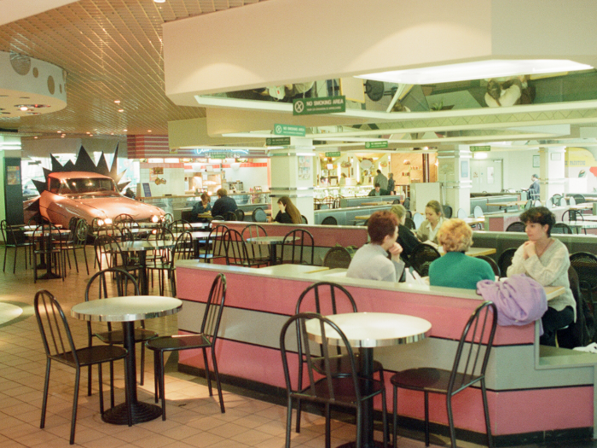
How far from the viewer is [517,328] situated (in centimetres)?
334

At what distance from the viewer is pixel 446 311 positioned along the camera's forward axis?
347 centimetres

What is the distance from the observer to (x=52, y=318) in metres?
7.19

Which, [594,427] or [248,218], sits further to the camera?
[248,218]

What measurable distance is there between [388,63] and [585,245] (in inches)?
134

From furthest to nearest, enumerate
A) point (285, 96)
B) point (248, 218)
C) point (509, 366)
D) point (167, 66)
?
point (248, 218) → point (285, 96) → point (167, 66) → point (509, 366)

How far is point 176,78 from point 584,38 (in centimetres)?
363

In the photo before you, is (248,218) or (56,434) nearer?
(56,434)

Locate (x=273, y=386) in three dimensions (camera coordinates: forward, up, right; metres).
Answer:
(4.36, -1.21, -0.19)

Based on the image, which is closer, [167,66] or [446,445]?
[446,445]

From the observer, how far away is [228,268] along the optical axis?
470cm

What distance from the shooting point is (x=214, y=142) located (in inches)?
521

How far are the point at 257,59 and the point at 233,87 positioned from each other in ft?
1.29

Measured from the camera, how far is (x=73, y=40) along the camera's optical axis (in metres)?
6.61

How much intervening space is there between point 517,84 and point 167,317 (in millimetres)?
5953

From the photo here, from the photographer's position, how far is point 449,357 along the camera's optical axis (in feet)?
11.4

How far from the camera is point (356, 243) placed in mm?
7988

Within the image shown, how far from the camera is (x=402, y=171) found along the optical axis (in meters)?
28.6

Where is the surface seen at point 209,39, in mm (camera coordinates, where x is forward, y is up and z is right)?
(5562, 1748, -846)

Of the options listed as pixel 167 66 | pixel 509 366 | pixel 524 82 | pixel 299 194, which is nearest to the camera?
pixel 509 366

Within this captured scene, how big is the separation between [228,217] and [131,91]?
319 cm

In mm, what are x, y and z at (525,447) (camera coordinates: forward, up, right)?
(3383, -1290, 1312)

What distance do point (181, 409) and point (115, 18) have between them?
12.3 feet
